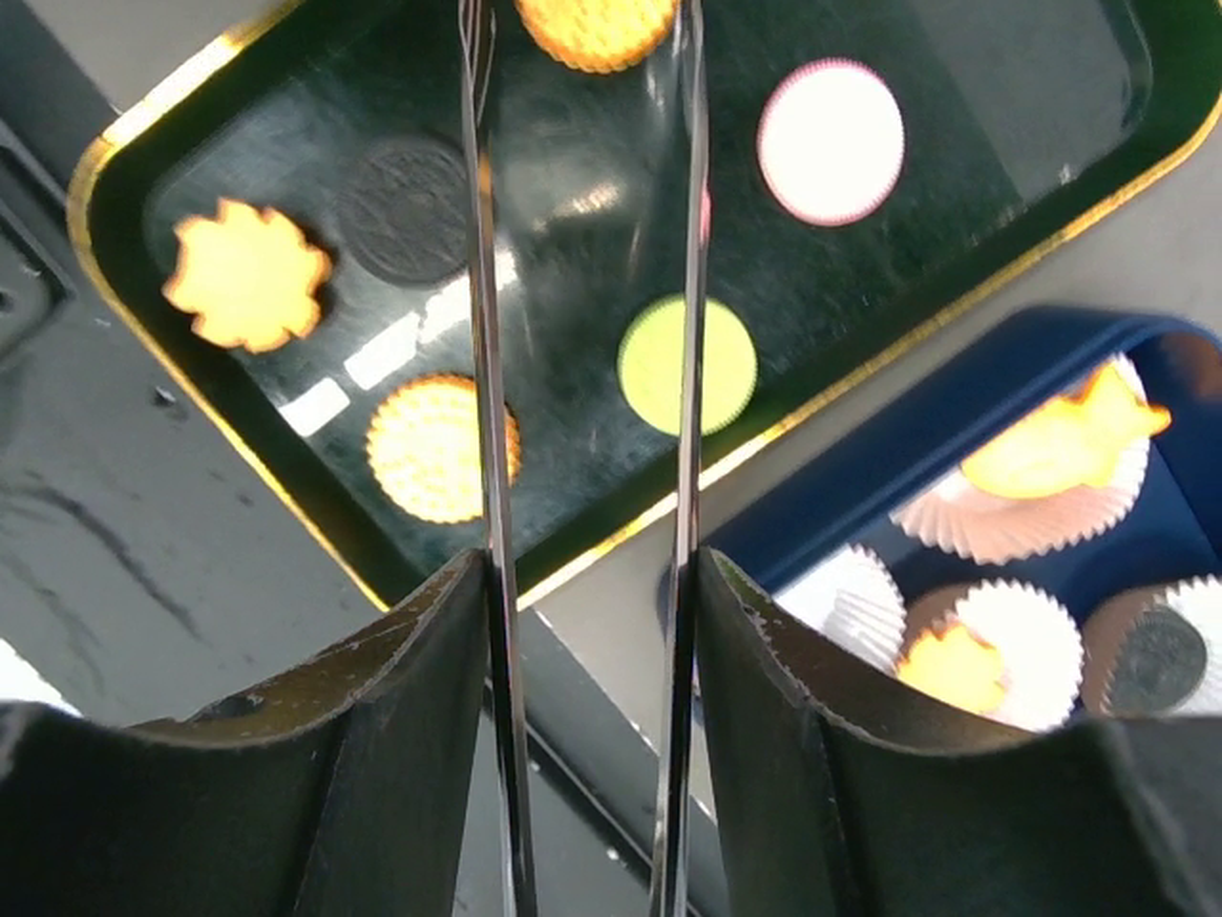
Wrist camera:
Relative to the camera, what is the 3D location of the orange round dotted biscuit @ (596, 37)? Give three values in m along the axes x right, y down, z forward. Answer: (-0.004, -0.122, 0.213)
